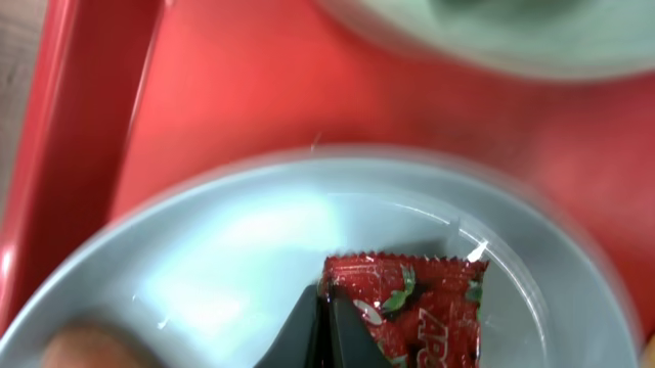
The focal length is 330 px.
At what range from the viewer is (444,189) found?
0.10 m

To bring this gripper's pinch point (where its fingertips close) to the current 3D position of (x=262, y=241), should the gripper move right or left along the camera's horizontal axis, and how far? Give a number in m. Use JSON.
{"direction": "left", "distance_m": 0.018}

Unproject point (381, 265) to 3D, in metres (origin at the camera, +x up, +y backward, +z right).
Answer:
(-0.023, -0.094, 0.015)

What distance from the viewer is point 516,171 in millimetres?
107

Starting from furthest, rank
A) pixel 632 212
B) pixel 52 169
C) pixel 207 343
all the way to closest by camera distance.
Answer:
1. pixel 632 212
2. pixel 207 343
3. pixel 52 169

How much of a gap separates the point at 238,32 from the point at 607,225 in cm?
13.7

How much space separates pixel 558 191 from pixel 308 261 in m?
0.09

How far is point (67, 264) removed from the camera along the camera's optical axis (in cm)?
8.3

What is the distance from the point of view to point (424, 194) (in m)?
0.10

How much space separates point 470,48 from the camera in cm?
9.8

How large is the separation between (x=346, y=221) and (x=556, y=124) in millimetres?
75

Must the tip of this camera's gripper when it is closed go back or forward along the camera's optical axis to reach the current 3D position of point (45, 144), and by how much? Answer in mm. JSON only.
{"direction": "back", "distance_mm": 22}

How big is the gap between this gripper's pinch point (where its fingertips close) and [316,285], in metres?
0.007

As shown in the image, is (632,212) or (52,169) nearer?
(52,169)

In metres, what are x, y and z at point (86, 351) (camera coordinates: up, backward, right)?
(-0.043, -0.084, -0.062)

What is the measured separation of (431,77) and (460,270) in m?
0.06

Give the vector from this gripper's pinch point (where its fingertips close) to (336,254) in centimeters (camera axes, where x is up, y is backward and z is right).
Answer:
(1.4, -0.1, 0.3)

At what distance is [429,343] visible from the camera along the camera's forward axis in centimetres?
9.1

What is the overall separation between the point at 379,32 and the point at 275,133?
0.134 feet

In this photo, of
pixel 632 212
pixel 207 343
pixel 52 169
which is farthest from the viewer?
pixel 632 212

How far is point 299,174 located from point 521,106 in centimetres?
7.3

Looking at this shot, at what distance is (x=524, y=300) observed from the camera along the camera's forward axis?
10.8cm

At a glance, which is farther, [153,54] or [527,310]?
[527,310]

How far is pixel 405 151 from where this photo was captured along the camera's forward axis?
0.329 feet

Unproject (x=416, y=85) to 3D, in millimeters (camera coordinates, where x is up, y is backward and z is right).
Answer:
(29, -97, 26)

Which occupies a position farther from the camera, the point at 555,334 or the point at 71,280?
the point at 555,334

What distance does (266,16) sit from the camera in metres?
0.09
